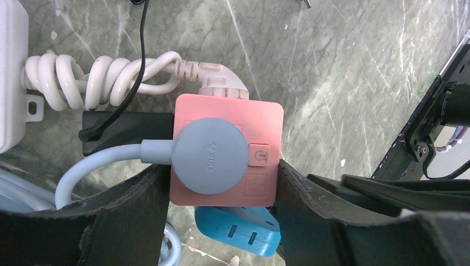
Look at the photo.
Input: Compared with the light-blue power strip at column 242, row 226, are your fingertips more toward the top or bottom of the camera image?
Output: top
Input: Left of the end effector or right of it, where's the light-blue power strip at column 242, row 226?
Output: right
